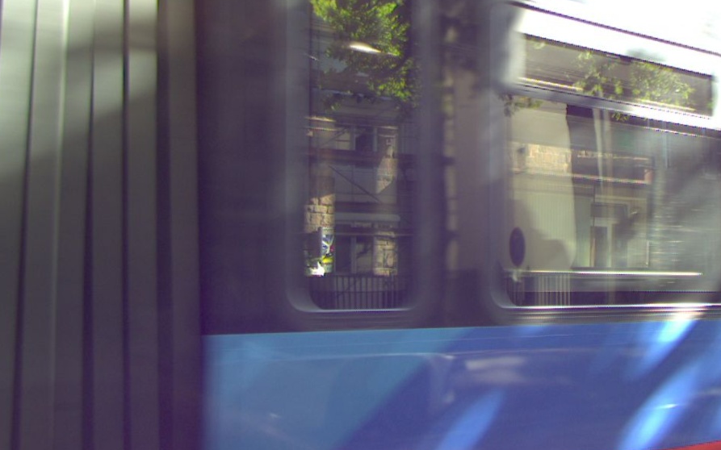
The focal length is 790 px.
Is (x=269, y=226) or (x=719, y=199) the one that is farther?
(x=719, y=199)

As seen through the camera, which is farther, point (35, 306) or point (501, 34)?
point (501, 34)

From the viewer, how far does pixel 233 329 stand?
8.93 feet

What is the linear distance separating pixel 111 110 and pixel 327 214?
80 cm

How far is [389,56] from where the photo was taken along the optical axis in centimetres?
290

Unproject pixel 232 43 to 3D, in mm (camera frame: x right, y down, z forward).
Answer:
(-427, -589, 2755)

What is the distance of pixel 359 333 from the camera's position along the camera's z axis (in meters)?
2.86

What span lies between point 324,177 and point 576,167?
105 cm

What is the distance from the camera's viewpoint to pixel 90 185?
233 centimetres

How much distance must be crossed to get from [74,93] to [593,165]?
2.02 metres

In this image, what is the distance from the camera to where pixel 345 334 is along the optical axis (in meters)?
2.83

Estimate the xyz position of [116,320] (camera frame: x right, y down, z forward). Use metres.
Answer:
(-0.70, 0.27, 2.36)

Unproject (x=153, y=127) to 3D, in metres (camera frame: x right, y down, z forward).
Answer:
(-0.62, -0.28, 2.49)

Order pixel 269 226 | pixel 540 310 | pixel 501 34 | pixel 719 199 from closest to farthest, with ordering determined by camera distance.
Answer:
pixel 269 226, pixel 540 310, pixel 501 34, pixel 719 199

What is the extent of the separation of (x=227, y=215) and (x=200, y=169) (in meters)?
0.17

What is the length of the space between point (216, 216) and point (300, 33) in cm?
74

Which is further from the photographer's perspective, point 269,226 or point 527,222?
point 527,222

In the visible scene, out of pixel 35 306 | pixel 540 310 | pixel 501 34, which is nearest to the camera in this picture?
pixel 35 306

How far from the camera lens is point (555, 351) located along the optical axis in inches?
123

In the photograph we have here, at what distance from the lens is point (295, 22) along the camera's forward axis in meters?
2.85

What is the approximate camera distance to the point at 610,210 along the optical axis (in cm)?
392

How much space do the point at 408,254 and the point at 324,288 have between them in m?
0.33

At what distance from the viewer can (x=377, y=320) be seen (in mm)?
2747
